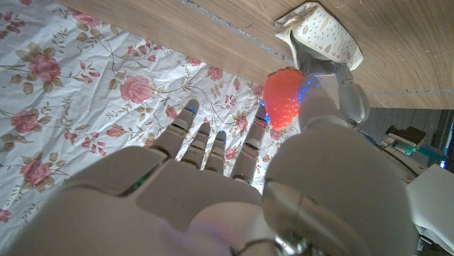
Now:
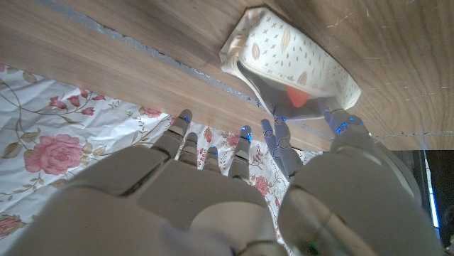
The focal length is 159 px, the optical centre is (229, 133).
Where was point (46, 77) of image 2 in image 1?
[123, 29]
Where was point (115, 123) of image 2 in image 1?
[170, 69]
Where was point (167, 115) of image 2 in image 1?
[205, 64]
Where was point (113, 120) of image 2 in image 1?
[168, 66]
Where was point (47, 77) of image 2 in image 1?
[124, 30]
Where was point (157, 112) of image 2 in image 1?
[198, 61]
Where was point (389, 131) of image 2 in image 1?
[395, 88]
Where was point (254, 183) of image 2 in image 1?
[271, 128]
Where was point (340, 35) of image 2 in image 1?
[344, 12]
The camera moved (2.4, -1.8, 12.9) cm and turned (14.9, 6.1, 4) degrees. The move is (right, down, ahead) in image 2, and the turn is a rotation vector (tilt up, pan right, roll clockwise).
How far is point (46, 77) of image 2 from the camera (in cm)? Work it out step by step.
Match in image 1: (123, 29)
Lens distortion: small, but non-square pixels can throw off triangulation
Estimated depth ~ 32.5 cm
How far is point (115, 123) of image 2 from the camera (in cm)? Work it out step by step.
Match in image 1: (170, 69)
Lens distortion: small
With the camera's turn undone = (170, 69) rotated by (-14.9, -6.1, -4) degrees = (151, 116)
Parallax in x = 151 - 115 = 36 px
Pixels from centre = 151 - 229 = -78 px
Depth = (focal length * move right - pixels from centre * move ahead) / parallax = (159 * 2.4 - (-78) * 12.9) / 36 = (381.6 - (-1006.2)) / 36 = 1387.8 / 36 = 38.5 cm
